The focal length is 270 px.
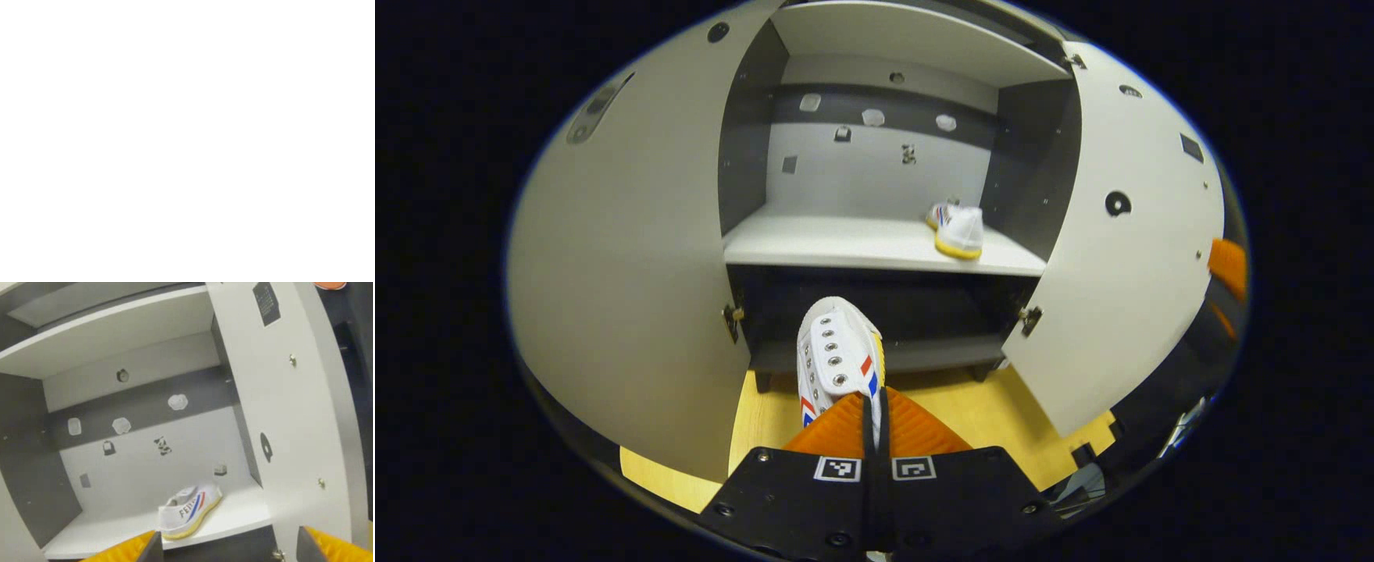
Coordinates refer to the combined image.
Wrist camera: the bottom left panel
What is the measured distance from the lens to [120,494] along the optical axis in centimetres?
69.2

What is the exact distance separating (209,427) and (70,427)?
1.290ft

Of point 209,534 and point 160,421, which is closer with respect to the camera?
point 209,534

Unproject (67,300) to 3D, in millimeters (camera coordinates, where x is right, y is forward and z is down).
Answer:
(-317, 546, -348)

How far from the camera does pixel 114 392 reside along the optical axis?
0.68 metres

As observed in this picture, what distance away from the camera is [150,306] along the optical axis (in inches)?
15.82

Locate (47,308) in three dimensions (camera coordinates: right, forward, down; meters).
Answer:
(-0.378, 0.549, -0.333)

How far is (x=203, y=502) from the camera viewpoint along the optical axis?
0.48 metres

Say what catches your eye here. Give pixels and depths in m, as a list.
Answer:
- shoe (190, 509): 0.437 m

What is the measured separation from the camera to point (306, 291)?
0.12 m

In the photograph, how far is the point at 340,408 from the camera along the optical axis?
0.418 ft

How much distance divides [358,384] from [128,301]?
30.54 inches

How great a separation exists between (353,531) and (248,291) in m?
0.24

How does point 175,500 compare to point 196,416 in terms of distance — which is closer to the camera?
point 175,500

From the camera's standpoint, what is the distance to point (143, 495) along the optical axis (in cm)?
69.1

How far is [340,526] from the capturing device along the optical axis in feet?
0.47

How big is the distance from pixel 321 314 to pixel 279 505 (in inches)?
10.87

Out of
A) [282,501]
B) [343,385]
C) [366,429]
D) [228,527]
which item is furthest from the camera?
[366,429]
